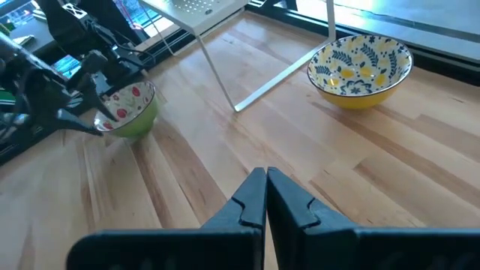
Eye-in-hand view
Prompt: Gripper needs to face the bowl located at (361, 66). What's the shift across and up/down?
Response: Right: 0.155 metres / up: 0.027 metres.

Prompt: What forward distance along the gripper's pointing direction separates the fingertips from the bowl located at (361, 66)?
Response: 0.264 metres.

